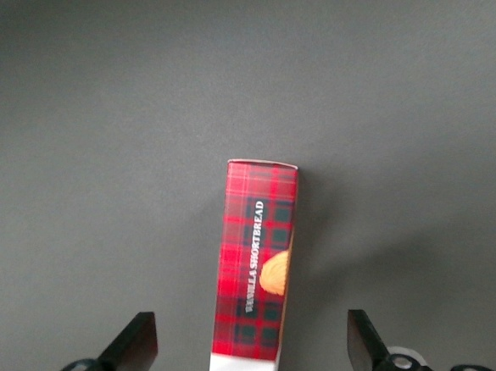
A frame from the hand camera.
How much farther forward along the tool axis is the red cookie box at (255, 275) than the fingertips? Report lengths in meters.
Around 0.034 m to go.
